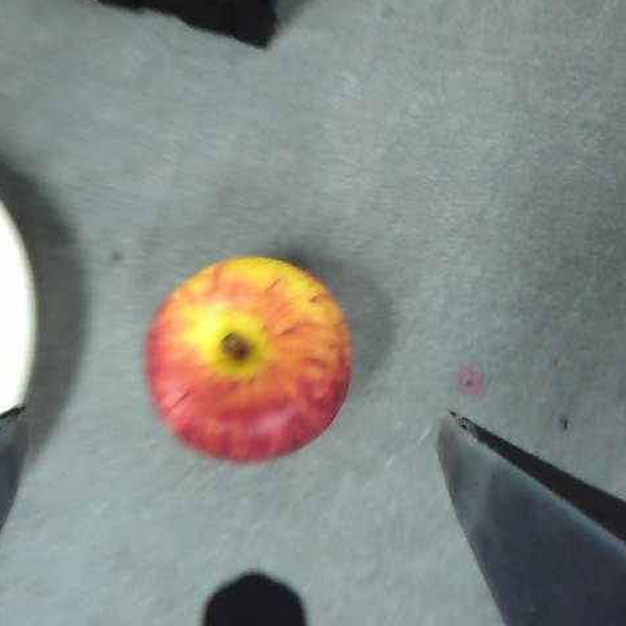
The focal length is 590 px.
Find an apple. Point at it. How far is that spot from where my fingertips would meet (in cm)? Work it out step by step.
Where the fingertips would meet: pixel (246, 422), depth ≈ 13.4 cm
Apple: pixel (246, 342), depth ≈ 18.9 cm
Forward = object depth − fingertip depth = 18.9 − 13.4 = 5.5 cm
Right of the fingertips ≈ 0.0 cm
Down from the fingertips ≈ -1.5 cm
Total distance = √(forward² + right² + down²) = √(5.5² + 0.0² + (-1.5)²) = 5.7 cm
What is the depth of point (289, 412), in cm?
18.2
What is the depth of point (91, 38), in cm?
28.8
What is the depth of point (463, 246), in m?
0.248
